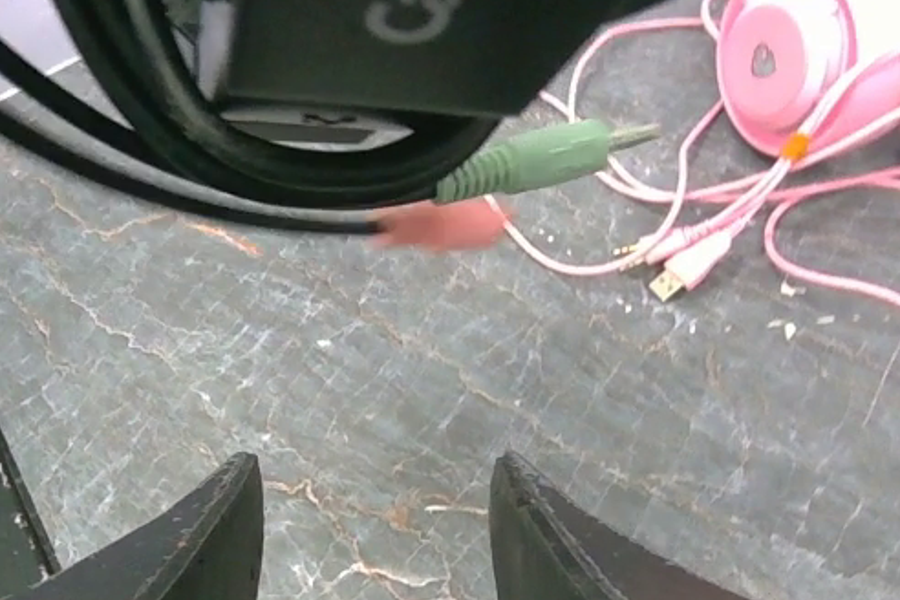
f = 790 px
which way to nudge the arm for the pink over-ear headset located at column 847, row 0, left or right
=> right
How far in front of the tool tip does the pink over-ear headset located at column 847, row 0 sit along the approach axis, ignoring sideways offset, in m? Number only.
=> 0.264
